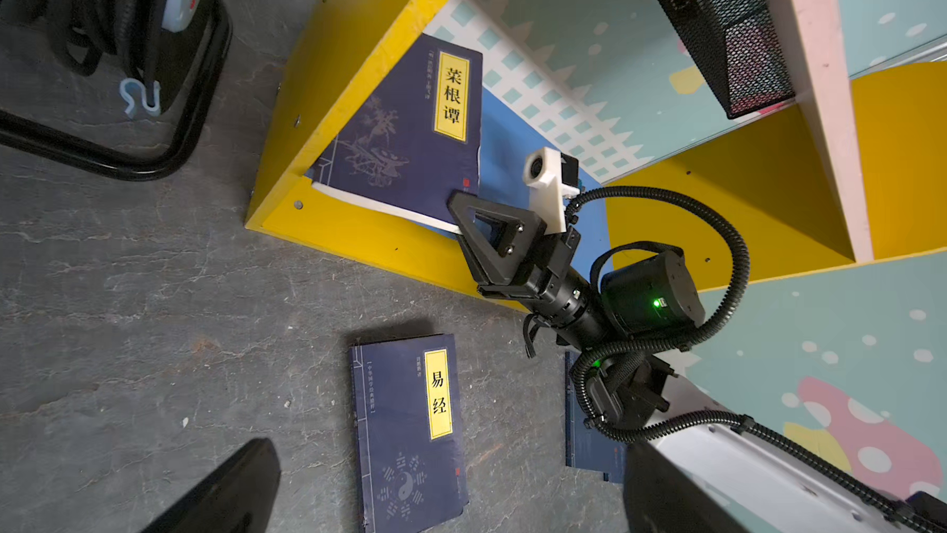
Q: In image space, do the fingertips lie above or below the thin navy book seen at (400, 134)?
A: Below.
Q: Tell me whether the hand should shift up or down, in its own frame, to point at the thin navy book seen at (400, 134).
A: Up.
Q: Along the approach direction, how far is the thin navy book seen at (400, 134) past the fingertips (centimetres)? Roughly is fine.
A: Around 22 cm.
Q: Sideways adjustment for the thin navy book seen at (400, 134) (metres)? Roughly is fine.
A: 0.03 m to the left.
